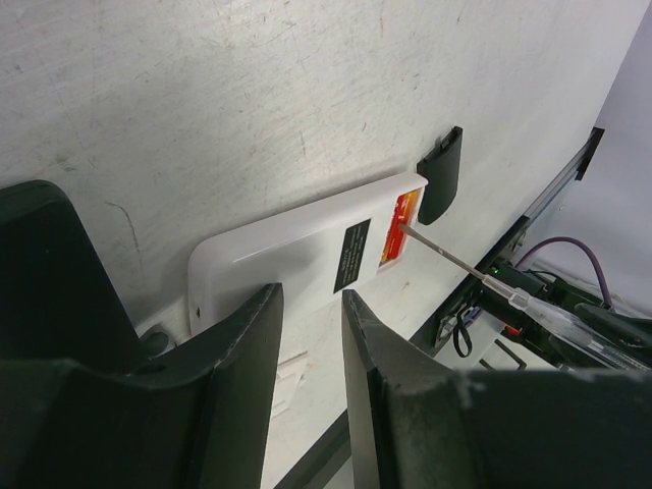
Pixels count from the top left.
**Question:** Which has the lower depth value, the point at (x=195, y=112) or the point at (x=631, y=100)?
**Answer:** the point at (x=195, y=112)

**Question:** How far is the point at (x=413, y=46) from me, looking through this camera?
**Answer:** ~168 millimetres

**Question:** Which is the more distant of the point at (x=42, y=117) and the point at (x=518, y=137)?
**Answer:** the point at (x=518, y=137)

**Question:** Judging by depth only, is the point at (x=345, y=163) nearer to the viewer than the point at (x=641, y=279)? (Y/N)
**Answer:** Y

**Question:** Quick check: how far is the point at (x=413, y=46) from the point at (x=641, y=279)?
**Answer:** ~715 millimetres

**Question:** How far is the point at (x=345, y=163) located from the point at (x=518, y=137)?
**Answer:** ~224 millimetres

